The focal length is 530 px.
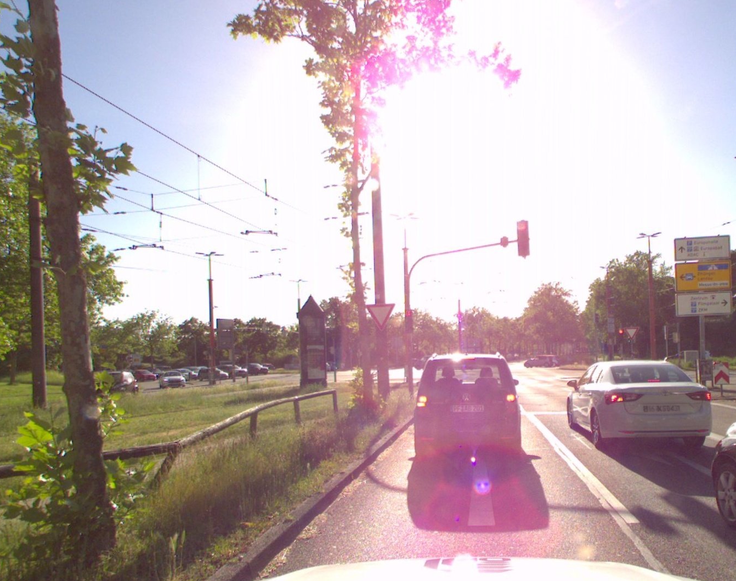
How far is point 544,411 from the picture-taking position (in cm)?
1424

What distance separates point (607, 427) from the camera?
771 centimetres

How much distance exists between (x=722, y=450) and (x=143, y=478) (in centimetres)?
482

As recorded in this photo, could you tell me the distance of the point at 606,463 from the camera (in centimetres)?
682

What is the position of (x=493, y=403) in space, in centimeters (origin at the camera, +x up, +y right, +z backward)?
(-167, 192, -773)

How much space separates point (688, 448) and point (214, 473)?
6.58 metres

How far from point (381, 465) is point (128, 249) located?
45.5ft

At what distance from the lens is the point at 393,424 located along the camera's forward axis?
1116 cm

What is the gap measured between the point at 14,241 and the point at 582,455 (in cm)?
2814

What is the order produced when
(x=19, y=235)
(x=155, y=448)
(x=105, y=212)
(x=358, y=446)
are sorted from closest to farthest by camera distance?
(x=105, y=212)
(x=155, y=448)
(x=358, y=446)
(x=19, y=235)

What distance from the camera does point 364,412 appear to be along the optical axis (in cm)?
1195

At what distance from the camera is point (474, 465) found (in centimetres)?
726

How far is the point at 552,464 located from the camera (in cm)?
706

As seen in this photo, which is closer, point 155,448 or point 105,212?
point 105,212

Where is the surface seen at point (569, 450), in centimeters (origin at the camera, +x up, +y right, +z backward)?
(-253, 327, -797)

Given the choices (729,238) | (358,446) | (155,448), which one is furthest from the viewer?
(729,238)

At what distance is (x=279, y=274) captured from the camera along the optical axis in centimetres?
2353

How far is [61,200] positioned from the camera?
413cm

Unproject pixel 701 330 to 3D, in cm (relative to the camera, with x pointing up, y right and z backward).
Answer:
(-458, 4194, -6070)

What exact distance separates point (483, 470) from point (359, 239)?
7.32 m

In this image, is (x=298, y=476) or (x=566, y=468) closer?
(x=298, y=476)

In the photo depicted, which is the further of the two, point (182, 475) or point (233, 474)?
point (233, 474)

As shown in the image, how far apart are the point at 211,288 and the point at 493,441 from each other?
50243mm
